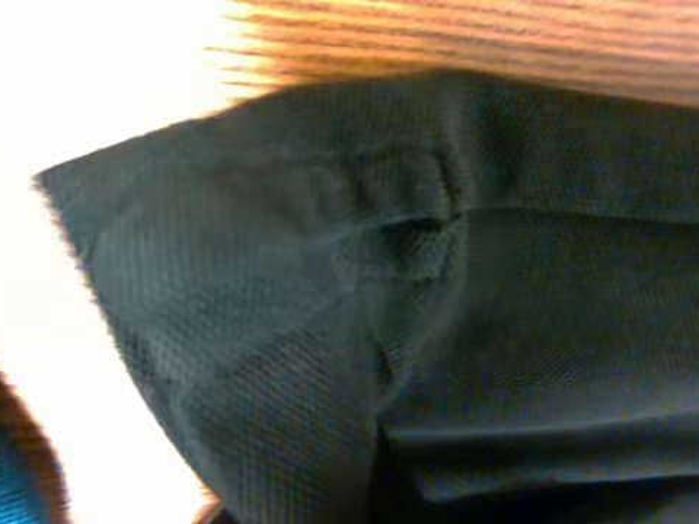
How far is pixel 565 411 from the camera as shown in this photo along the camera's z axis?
99 millimetres

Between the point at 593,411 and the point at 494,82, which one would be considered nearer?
the point at 494,82

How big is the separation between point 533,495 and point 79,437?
10.2 centimetres

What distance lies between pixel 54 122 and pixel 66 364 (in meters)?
0.04

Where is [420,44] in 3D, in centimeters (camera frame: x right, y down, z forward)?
(1.0, -3.2, 7.1)

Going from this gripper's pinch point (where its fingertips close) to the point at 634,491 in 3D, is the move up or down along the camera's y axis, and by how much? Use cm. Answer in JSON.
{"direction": "down", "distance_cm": 2.2}

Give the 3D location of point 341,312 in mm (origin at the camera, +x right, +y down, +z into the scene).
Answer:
(-1, 8, 74)

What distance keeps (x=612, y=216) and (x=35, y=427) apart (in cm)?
11.0

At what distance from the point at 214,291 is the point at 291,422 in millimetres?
22

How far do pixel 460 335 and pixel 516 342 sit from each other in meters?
0.01

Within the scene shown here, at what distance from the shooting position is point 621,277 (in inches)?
3.37

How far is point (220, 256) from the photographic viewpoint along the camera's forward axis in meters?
0.07

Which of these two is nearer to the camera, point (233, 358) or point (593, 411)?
point (233, 358)

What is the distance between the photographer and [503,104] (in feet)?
0.24

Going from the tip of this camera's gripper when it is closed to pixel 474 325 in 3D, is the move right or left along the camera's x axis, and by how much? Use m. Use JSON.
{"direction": "right", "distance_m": 0.027}

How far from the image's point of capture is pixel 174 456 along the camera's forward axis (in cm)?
9.4

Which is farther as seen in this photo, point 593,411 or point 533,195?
point 593,411

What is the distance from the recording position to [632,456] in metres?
0.11

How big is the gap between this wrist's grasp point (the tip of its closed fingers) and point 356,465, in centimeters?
2.5

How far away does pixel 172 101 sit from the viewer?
0.220ft

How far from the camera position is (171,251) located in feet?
0.21

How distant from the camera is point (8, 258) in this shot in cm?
7.1

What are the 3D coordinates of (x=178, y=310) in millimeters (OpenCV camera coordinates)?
(-24, 7, 65)

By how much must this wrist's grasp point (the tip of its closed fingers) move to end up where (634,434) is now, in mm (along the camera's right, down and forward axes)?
(70, 6, 15)
